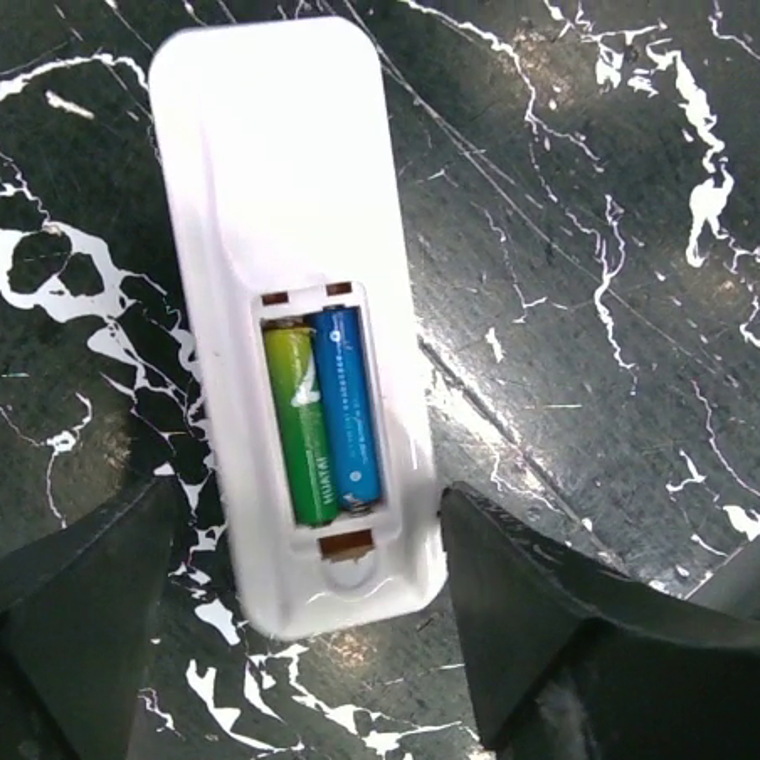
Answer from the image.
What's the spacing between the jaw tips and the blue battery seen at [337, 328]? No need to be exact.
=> Close to 0.04 meters.
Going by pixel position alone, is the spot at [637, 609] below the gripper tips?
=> Yes.
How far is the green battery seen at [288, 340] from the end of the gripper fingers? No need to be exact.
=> 0.04 meters away.
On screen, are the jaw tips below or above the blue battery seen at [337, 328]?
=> In the photo, the jaw tips are below the blue battery seen at [337, 328].
